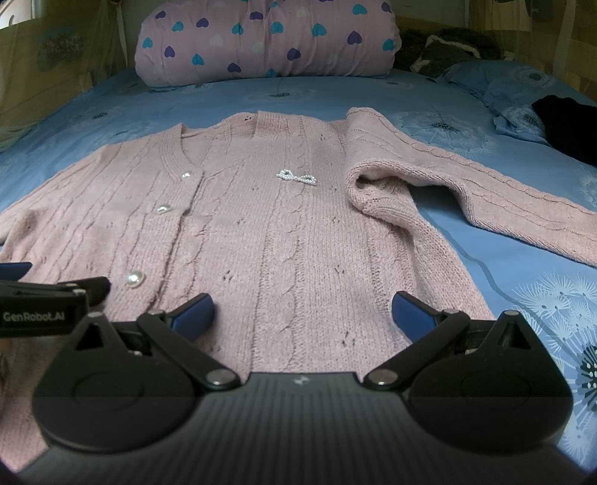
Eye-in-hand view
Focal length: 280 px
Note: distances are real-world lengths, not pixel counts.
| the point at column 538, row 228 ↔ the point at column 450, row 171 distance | 4 in |
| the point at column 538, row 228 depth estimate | 7 in |
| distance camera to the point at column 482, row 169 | 10 in |
